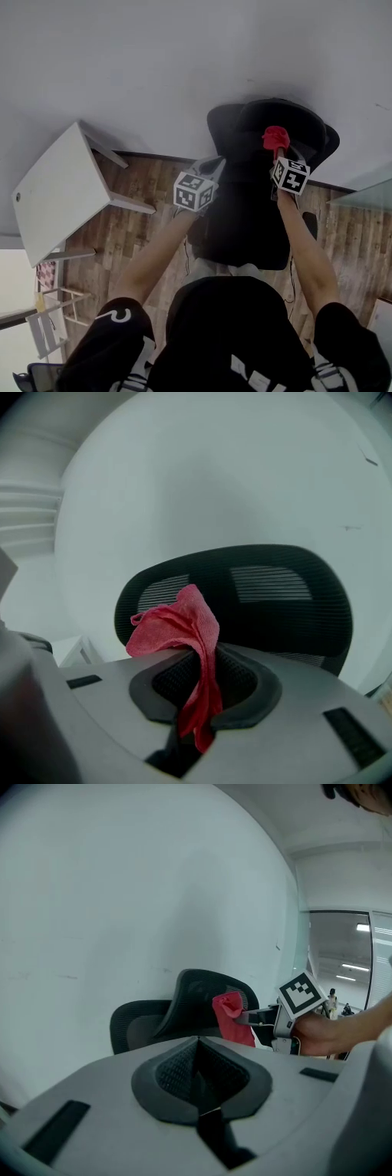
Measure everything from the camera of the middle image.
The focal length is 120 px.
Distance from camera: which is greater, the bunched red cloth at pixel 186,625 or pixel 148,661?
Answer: bunched red cloth at pixel 186,625
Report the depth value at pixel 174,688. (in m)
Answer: 0.068
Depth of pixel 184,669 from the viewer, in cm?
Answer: 7.8
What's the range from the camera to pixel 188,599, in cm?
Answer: 10.8
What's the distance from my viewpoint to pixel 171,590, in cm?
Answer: 18.2
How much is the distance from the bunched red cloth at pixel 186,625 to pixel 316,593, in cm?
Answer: 14.4
